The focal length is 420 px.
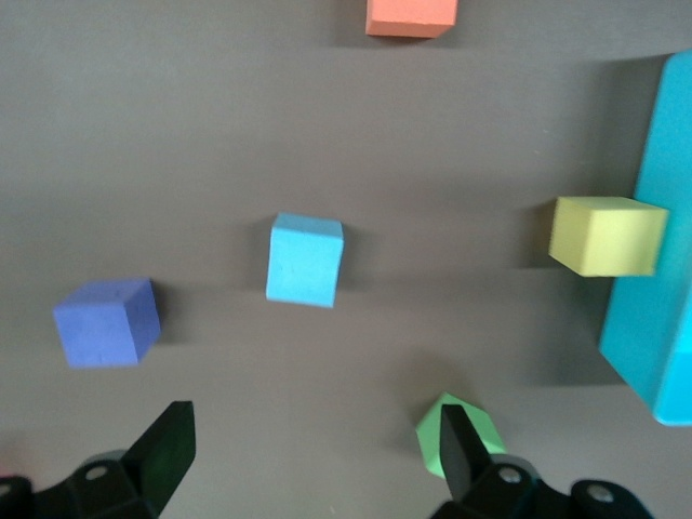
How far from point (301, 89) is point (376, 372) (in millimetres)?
297

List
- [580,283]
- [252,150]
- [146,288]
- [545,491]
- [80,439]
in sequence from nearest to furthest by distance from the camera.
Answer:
[545,491], [252,150], [146,288], [580,283], [80,439]

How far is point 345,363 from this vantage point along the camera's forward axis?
454mm

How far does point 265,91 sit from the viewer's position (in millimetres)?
360

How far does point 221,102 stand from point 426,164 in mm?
191

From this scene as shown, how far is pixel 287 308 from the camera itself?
16.91 inches

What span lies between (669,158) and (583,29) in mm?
133

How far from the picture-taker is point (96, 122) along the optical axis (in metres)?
0.362

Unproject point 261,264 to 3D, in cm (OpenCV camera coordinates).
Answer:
(-8.6, 0.3, 41.2)

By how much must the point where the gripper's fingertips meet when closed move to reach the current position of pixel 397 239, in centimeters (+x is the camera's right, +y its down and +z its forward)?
(5.8, -8.1, 24.6)

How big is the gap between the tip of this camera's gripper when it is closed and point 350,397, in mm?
320

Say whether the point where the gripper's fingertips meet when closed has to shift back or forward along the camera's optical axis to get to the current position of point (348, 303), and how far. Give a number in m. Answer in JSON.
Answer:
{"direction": "forward", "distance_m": 0.267}

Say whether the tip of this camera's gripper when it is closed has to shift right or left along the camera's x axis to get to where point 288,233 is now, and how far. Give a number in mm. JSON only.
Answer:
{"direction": "left", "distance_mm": 39}

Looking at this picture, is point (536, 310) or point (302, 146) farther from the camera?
point (536, 310)

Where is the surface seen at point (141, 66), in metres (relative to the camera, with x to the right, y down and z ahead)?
(-0.175, -0.164, 0.349)

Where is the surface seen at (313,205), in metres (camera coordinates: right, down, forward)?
(-0.034, -0.052, 0.395)

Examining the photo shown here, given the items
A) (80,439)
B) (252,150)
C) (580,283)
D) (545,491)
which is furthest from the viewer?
(80,439)

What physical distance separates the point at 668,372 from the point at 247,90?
0.437 m

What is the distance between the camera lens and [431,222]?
0.405 metres

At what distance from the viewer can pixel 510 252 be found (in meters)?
0.419

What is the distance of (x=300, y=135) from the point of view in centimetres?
37.3

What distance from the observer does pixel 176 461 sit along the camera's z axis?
0.135 meters

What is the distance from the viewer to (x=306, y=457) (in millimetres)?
496

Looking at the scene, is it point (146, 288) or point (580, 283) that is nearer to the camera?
point (146, 288)

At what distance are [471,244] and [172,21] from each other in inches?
13.01

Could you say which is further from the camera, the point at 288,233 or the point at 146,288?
the point at 146,288

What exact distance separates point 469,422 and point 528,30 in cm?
35.1
